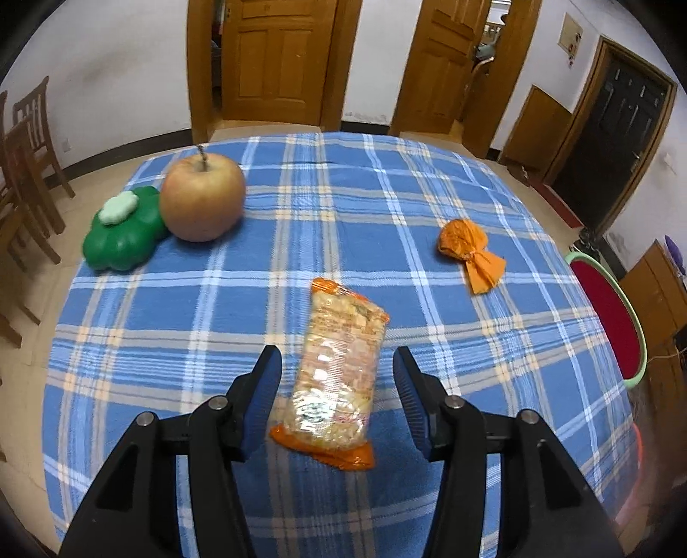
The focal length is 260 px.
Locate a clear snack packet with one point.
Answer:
(338, 378)

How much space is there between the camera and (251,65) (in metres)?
1.30

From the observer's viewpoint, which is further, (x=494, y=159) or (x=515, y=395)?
(x=494, y=159)

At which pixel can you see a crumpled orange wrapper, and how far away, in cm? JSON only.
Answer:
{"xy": [470, 249], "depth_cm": 20.0}

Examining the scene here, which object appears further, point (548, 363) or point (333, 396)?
point (548, 363)

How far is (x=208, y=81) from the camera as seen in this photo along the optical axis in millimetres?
1163

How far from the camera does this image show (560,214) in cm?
164.9

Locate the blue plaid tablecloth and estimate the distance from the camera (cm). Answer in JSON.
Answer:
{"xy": [343, 193], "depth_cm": 24.2}

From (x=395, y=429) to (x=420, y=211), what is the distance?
19.8 centimetres

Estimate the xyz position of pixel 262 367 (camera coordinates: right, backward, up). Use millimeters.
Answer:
(-31, -98, -33)

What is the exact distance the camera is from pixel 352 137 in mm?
317

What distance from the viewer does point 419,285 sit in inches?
7.42

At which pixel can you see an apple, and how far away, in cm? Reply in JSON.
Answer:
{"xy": [201, 201], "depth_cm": 14.8}

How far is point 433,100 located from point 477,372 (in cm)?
235.8

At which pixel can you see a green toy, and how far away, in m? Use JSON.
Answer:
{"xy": [125, 236], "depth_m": 0.147}

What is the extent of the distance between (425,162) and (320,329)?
0.28 m

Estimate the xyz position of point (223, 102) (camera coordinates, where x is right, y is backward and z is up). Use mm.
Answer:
(-892, -1519, 1383)

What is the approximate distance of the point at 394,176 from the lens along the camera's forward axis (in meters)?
0.28

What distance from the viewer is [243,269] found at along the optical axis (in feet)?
0.57

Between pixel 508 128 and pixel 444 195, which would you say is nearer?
pixel 444 195

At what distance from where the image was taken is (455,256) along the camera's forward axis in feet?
0.66

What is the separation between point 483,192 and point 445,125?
91.88 inches
